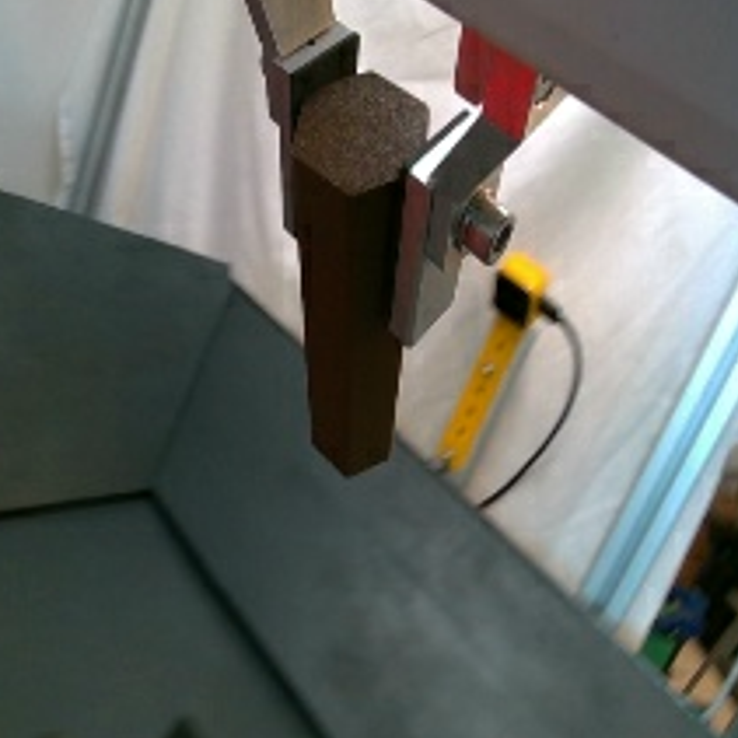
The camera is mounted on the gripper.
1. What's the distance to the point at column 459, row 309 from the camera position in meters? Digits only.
0.624
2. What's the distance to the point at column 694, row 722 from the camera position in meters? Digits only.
0.427
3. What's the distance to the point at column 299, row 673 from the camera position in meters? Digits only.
0.445
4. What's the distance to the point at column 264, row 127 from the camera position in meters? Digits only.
0.776
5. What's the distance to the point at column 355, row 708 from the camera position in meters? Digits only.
0.432
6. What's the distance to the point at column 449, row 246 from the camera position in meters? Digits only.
0.116
